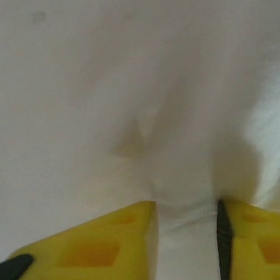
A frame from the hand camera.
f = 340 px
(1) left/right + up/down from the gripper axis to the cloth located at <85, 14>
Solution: Roughly 24mm to the left and 54mm up.
